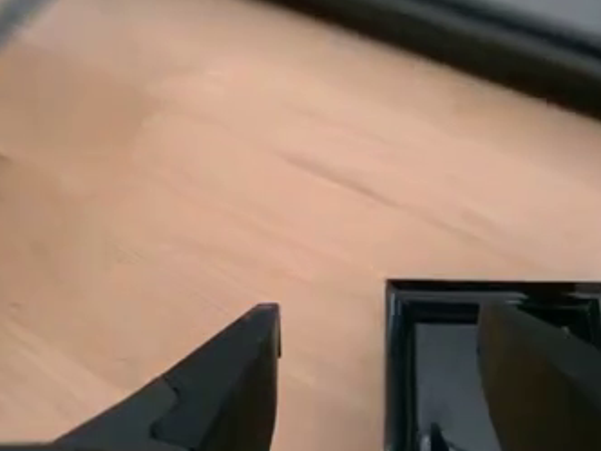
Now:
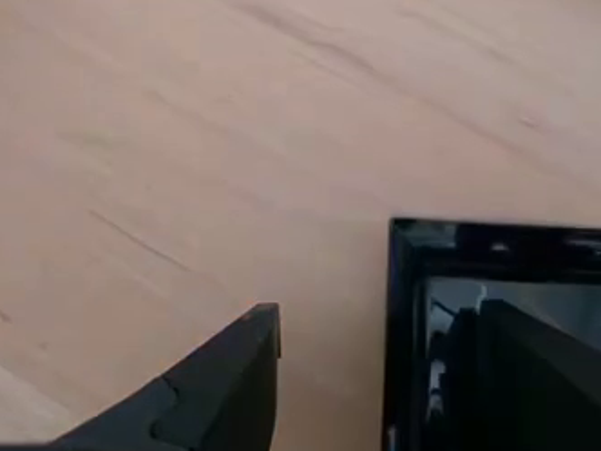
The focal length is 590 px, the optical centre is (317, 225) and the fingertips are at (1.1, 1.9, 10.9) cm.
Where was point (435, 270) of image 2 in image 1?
[420, 319]
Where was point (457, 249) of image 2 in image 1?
[433, 302]
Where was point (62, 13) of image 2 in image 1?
[174, 168]
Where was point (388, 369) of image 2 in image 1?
[388, 387]
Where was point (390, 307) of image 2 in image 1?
[388, 342]
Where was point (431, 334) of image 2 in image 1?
[419, 365]
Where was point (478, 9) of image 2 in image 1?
[443, 154]
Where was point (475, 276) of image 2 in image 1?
[447, 322]
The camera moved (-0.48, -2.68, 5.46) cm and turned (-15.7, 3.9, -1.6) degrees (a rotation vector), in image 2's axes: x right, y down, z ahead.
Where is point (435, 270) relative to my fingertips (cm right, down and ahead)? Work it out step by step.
Same point in image 1: (420, 319)
Lens distortion: small
With the camera's turn undone = (420, 319) rotated by (15.7, -3.9, 1.6) degrees = (378, 158)
Disparity in y = 158 - 270 = -112 px
Pixels from centre = 158 - 225 = -67 px
Depth = (focal length * move down - pixels from centre * move ahead) / disparity = (590 * (-2.68) - (-67) * 5.46) / (-112) = (-1581.2 - (-365.82)) / (-112) = -1215.38 / (-112) = 10.9 cm
Right of the camera = (x - centre x) * depth / focal length = (435 - 317) * 10.9 / 590 = 2.2 cm
Down from the camera = (y - centre y) * depth / focal length = (270 - 225) * 10.9 / 590 = 0.8 cm
From the fingertips = (right, down, depth) - fingertips = (2.2, 0.8, 10.9) - (1.1, 1.9, 10.9) = (1.1, -1.1, 0.0) cm
Is that point where the fingertips would close? yes
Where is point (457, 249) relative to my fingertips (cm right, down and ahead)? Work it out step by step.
Same point in image 1: (433, 302)
Lens distortion: small
With the camera's turn undone = (433, 302) rotated by (15.7, -3.9, 1.6) degrees = (392, 142)
Disparity in y = 142 - 249 = -107 px
Pixels from centre = 142 - 225 = -83 px
Depth = (focal length * move down - pixels from centre * move ahead) / disparity = (590 * (-2.68) - (-83) * 5.46) / (-107) = (-1581.2 - (-453.18)) / (-107) = -1128.02 / (-107) = 10.5 cm
Right of the camera = (x - centre x) * depth / focal length = (457 - 317) * 10.5 / 590 = 2.5 cm
Down from the camera = (y - centre y) * depth / focal length = (249 - 225) * 10.5 / 590 = 0.4 cm
From the fingertips = (right, down, depth) - fingertips = (2.5, 0.4, 10.5) - (1.1, 1.9, 10.9) = (1.4, -1.5, -0.4) cm
Is that point where the fingertips would close? maybe
